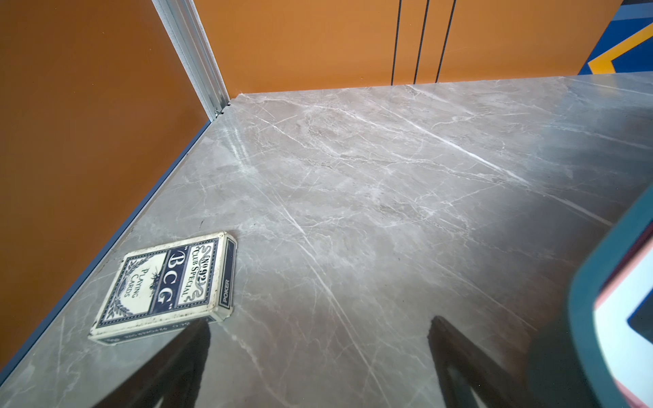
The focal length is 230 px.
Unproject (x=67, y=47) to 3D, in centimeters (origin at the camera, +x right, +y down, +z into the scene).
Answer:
(-26.7, -15.2, 24.2)

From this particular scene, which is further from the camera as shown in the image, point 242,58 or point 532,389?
point 242,58

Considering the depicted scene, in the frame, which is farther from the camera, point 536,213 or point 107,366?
point 536,213

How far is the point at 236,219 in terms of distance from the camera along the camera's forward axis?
231mm

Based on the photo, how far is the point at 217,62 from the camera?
42.4 cm

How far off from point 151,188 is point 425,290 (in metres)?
0.379

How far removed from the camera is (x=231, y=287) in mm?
181

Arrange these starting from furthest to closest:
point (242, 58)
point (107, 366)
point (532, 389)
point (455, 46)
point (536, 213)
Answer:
1. point (242, 58)
2. point (455, 46)
3. point (536, 213)
4. point (107, 366)
5. point (532, 389)

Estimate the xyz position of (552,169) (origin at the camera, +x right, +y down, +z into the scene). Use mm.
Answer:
(227, -28, 222)

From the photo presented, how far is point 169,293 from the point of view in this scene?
168mm

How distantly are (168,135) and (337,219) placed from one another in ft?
1.058

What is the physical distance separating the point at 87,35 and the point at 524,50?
0.577m

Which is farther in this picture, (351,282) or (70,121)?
(70,121)

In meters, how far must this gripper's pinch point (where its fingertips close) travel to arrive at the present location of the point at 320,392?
0.069

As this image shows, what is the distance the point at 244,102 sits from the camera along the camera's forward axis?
1.333 feet

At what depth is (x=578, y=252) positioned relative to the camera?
169 mm

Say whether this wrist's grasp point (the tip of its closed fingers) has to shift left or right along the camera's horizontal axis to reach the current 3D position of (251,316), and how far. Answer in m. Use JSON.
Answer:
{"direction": "left", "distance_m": 0.050}

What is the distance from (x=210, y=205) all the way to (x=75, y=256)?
0.159 metres

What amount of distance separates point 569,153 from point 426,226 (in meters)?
0.179

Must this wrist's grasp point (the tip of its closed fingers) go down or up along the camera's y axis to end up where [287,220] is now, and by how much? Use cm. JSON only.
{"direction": "up", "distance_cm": 3.2}

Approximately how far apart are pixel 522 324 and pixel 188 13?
21.19 inches

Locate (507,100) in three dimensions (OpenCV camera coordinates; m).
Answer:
(0.254, -0.126, 0.308)

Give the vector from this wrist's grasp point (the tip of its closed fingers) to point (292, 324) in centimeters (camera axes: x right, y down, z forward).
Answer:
(-1.9, 3.2, 6.6)

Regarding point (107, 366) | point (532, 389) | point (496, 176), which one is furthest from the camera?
point (496, 176)

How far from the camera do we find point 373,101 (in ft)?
1.147

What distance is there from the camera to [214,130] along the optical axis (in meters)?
0.354

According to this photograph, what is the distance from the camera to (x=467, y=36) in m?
0.341
